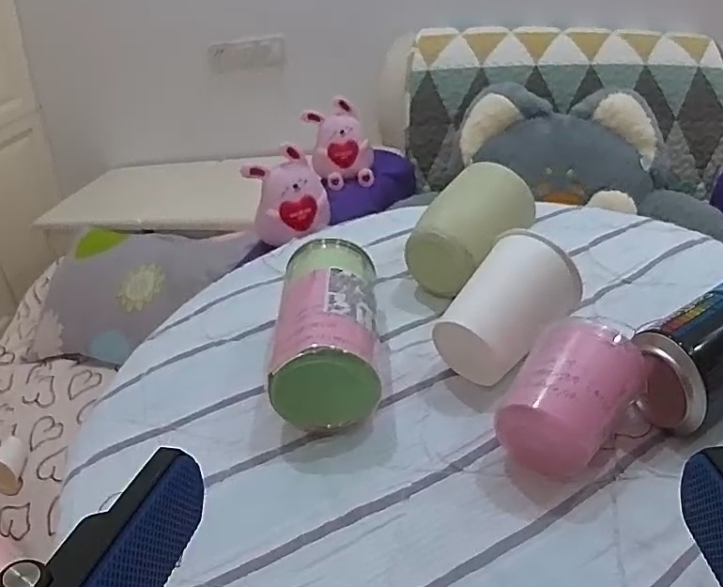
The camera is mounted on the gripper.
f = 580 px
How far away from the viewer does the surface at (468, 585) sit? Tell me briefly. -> Looks like 9.5 in.
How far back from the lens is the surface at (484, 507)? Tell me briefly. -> About 10.9 in from the camera.
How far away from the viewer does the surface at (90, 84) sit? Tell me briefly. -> Somewhere near 66.7 in.
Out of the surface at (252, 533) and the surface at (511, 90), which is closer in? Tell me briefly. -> The surface at (252, 533) is nearer.
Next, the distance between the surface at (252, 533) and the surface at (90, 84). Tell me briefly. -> Looks like 72.4 in.
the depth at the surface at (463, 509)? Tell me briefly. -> I'd estimate 11.0 in.
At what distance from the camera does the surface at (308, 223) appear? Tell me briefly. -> Estimated at 33.3 in.
